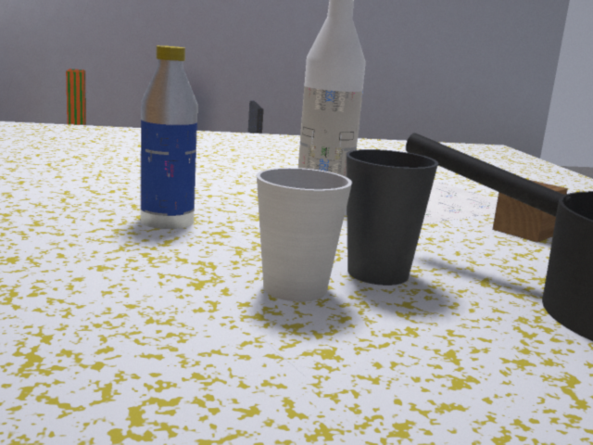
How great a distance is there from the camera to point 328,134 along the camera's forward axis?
823 mm

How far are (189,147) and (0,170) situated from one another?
35.9 cm

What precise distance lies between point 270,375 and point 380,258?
0.648 feet

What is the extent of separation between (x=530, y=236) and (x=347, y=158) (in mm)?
307

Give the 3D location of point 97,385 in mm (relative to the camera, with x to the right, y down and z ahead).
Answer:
(-123, 101, 406)

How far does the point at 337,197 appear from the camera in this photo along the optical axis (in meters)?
0.525

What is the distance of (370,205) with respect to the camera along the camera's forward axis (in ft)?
1.890

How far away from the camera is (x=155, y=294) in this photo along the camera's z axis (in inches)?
21.40

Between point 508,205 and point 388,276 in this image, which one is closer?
point 388,276

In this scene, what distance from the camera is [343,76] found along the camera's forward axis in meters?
0.803

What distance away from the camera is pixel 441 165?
659mm

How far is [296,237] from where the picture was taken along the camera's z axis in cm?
52.7

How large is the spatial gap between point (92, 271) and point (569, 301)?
1.348 feet

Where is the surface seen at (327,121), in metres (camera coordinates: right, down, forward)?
(0.039, -0.127, 0.819)

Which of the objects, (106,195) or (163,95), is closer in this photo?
(163,95)

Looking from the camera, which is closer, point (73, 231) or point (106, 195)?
point (73, 231)

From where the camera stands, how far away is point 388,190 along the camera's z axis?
0.565m
